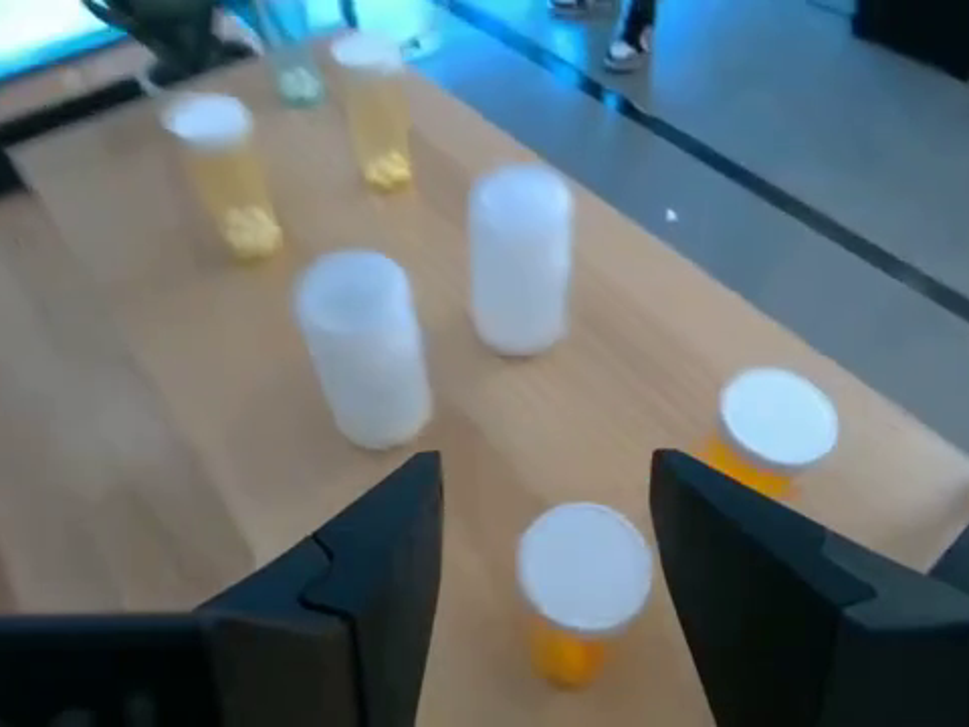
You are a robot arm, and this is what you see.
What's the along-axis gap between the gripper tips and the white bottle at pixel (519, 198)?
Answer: 4 inches.
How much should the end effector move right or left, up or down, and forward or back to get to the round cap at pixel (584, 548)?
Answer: Right: 0 inches / down: 1 inch / forward: 1 inch.
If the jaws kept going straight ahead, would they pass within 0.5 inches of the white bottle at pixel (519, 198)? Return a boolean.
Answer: False
